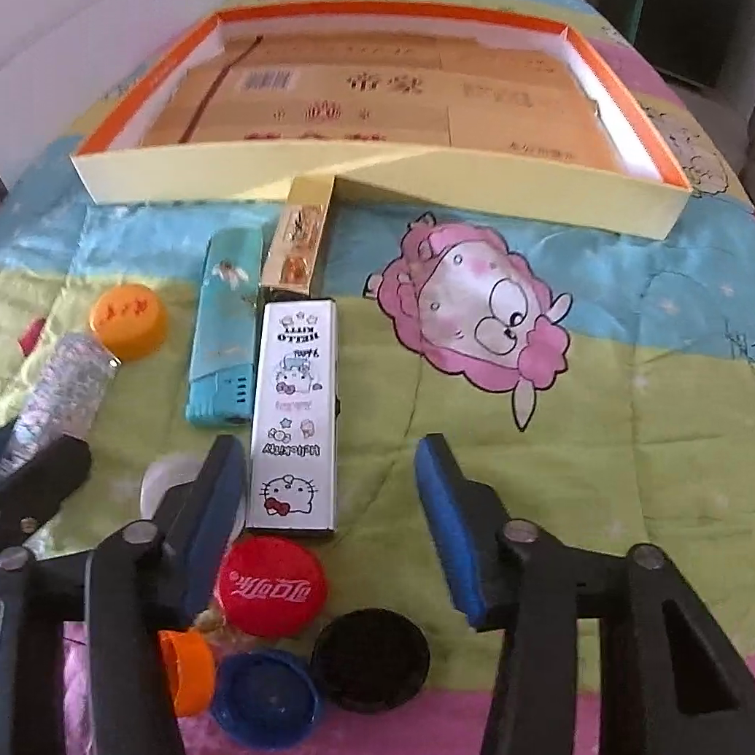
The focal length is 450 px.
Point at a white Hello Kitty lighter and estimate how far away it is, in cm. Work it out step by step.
Position in the image: (295, 411)
Endpoints: (253, 416), (336, 416)
Span in pixels = 336 - 253 = 83 px
True span ≈ 2.5 cm
Distance from the camera = focal length · true span / span in pixels = 450 · 2.5 / 83 = 13.6 cm
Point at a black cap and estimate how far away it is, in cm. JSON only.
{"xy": [370, 658], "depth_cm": 9.2}
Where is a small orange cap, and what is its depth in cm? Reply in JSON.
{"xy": [184, 670], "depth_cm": 8.3}
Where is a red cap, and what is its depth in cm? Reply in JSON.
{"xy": [273, 585], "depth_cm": 10.2}
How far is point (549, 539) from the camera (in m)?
0.07
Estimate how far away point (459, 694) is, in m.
0.09
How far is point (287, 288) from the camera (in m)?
0.15
